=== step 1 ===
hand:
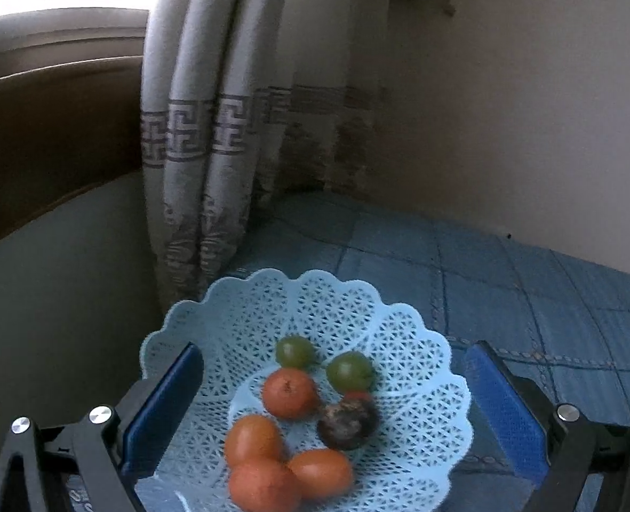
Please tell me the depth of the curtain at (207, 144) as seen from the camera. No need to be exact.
0.25 m

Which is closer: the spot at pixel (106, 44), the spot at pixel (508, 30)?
the spot at pixel (106, 44)

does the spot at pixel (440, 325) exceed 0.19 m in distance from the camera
yes

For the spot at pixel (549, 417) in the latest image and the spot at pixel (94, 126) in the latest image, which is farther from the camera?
the spot at pixel (94, 126) in the latest image

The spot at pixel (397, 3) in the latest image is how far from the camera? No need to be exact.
0.86 m

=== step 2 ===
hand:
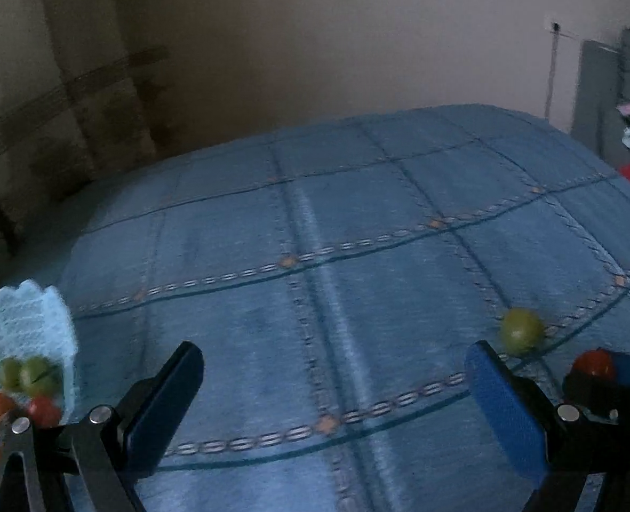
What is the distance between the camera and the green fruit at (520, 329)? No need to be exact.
0.16 m

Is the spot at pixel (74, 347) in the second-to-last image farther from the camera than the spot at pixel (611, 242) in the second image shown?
yes

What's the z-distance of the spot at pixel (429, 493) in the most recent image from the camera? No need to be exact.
0.12 m

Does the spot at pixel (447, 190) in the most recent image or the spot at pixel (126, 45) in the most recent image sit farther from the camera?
the spot at pixel (126, 45) in the most recent image

